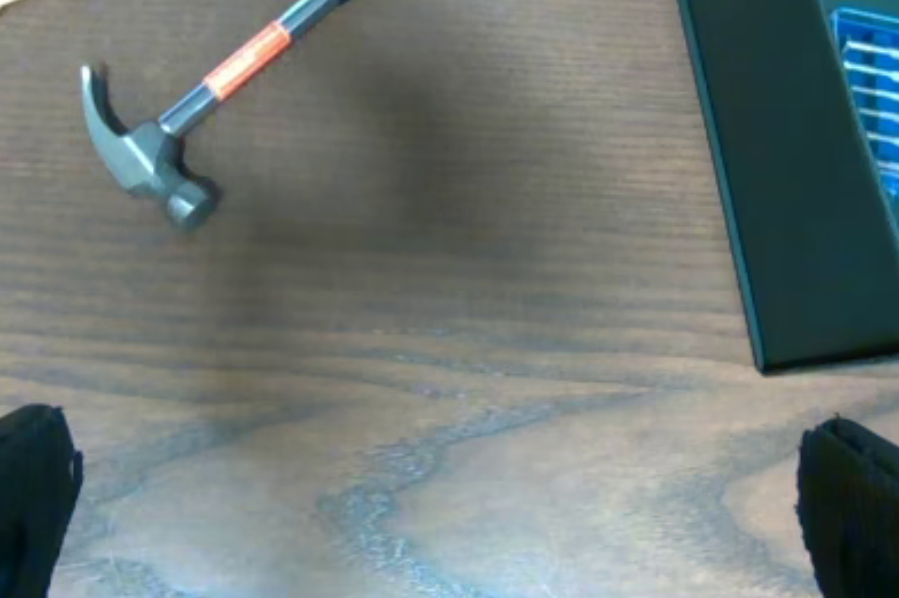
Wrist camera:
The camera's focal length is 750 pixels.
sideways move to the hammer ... 3.9 in left
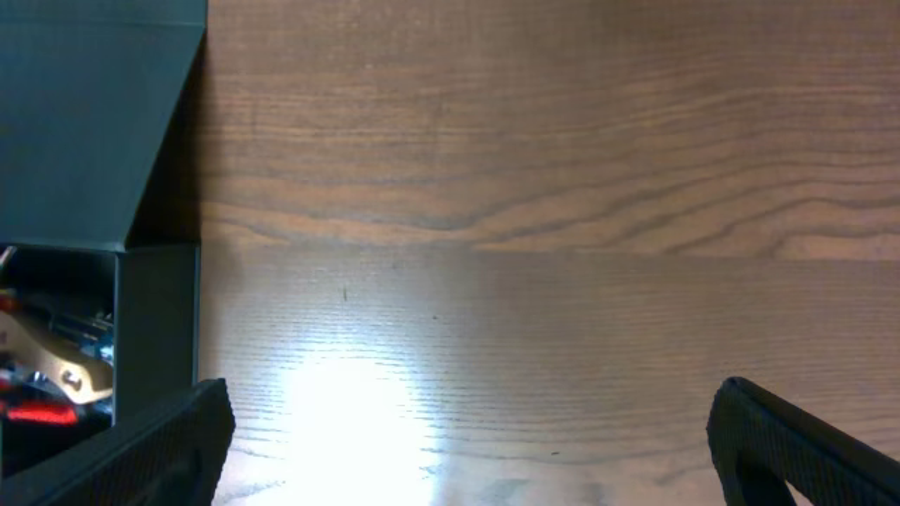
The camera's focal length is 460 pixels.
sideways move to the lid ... 10.4 in left
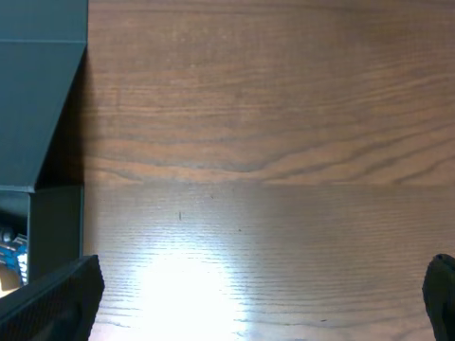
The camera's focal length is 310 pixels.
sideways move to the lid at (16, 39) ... 10.9 in left
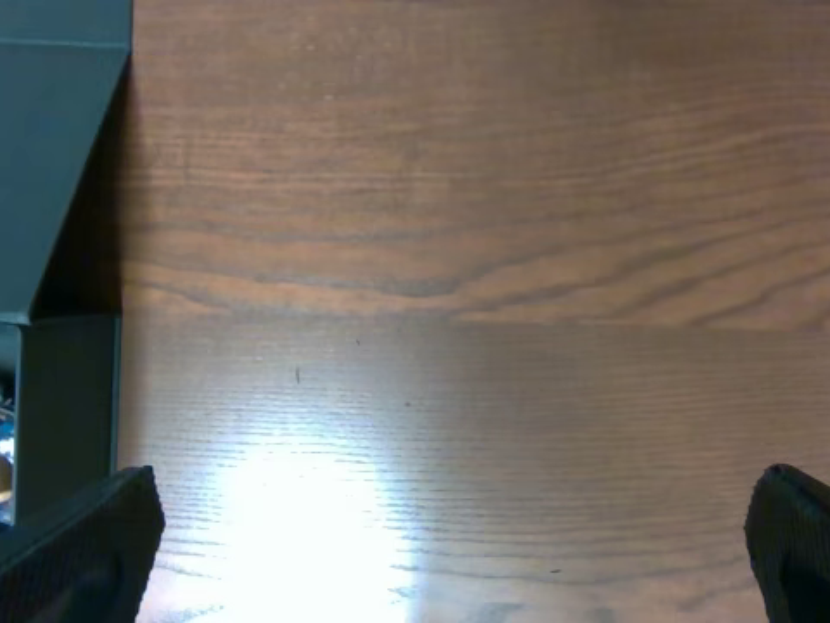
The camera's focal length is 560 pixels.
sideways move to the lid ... 10.4 in left
